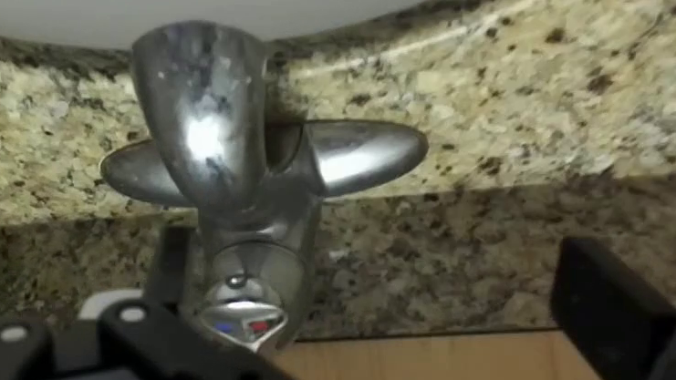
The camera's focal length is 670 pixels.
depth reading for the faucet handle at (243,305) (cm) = 26.2
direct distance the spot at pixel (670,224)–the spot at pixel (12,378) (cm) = 32.8
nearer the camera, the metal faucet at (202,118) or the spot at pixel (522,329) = metal faucet at (202,118)
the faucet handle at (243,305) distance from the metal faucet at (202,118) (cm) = 8.7
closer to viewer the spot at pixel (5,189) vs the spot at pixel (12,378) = spot at pixel (12,378)
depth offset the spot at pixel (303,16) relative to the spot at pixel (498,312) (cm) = -5.0
